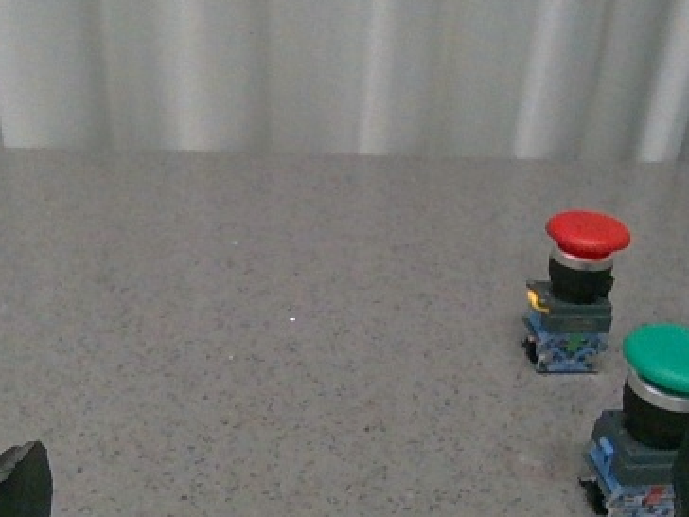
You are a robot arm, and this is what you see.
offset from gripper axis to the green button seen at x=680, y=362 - 130 millimetres right, 78 millimetres down
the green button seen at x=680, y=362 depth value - 259 millimetres
